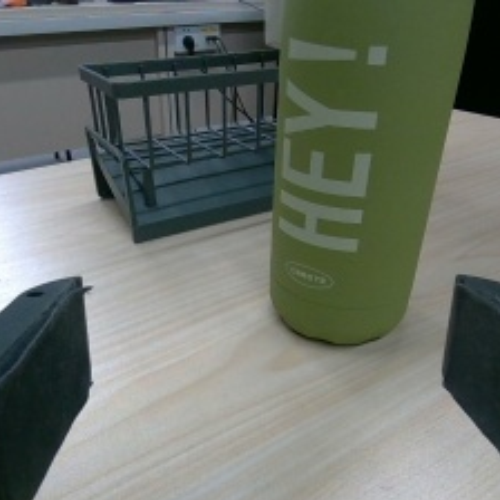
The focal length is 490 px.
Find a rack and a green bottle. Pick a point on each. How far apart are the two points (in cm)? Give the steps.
Rack: pixel (181, 166), depth ≈ 38.9 cm
Green bottle: pixel (373, 50), depth ≈ 16.3 cm
Gap across the image ≈ 8.7 cm
Depth gap = 38.9 - 16.3 = 22.6 cm
Distance = √(gap across the image² + depth gap²) = √(8.7² + 22.6²) = 24.2 cm
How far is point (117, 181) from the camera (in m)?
0.354
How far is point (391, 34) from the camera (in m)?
0.160
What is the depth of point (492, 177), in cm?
43.8
